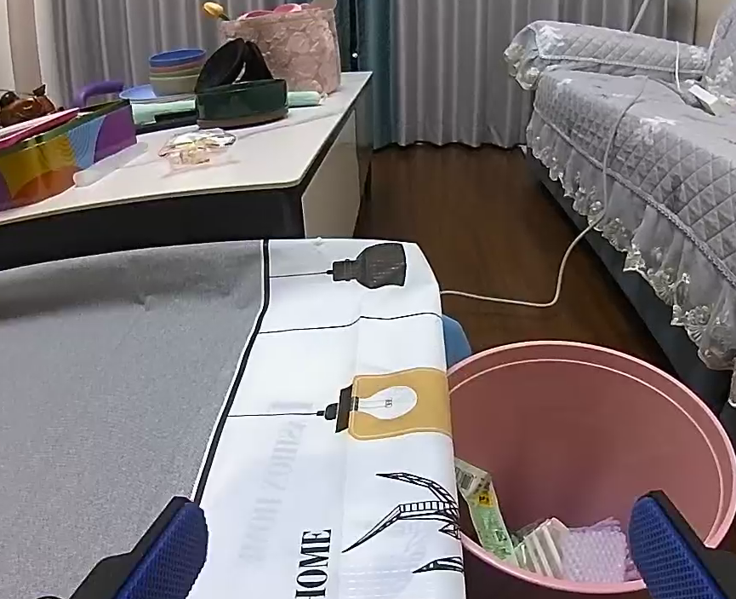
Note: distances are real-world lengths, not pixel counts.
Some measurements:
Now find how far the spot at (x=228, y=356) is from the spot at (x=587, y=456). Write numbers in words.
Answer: Three hundred forty-four millimetres.
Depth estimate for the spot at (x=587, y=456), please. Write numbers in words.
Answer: Four hundred fifty-nine millimetres.
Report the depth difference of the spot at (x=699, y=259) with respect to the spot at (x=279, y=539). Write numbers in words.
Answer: Three hundred ninety-one millimetres.
